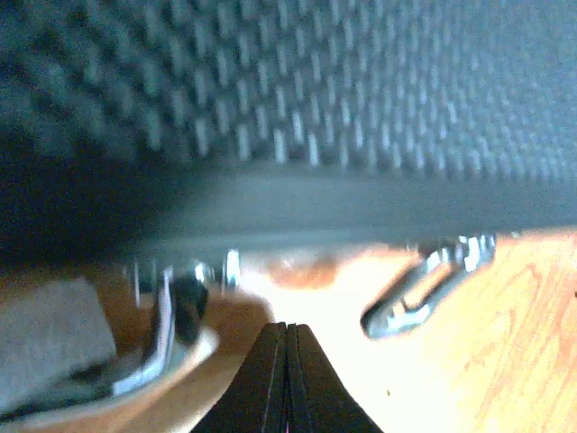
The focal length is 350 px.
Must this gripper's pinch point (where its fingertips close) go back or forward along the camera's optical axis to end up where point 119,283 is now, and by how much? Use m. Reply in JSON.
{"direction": "back", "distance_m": 0.018}

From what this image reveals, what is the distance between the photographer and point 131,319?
0.260 feet

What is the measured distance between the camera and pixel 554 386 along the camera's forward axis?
0.656 ft

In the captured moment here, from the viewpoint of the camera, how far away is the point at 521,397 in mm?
181

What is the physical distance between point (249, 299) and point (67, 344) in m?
0.043

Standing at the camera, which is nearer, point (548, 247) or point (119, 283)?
point (119, 283)

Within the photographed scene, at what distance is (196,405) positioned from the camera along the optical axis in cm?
9.0

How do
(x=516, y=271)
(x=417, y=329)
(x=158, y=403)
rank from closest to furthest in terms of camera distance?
(x=158, y=403) → (x=417, y=329) → (x=516, y=271)

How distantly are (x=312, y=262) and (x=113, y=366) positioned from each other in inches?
2.25

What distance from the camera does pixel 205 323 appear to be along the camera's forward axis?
0.089 m

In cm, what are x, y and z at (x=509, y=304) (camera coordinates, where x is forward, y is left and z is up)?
(16.7, -10.8, -4.1)

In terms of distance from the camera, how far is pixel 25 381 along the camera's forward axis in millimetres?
66

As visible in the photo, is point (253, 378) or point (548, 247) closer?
point (253, 378)

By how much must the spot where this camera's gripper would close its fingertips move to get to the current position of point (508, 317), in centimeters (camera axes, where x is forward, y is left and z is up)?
(7.2, -10.7, -1.3)

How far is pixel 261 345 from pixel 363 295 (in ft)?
0.166

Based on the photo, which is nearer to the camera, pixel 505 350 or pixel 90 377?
pixel 90 377

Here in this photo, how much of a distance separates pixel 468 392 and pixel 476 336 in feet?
0.082

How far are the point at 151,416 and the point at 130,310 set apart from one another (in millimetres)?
27

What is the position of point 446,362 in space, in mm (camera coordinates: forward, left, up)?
(144, -67, -59)

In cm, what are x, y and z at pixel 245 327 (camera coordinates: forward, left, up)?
(9.5, 1.1, -2.9)

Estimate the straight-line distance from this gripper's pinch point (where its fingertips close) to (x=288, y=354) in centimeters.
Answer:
1.9

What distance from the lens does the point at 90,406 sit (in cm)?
7.0

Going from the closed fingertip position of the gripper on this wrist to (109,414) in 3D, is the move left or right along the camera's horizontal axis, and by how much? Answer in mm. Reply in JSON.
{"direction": "left", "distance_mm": 41}

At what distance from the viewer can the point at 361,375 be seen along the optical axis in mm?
119

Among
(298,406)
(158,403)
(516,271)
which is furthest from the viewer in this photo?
(516,271)

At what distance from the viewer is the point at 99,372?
7.2 cm
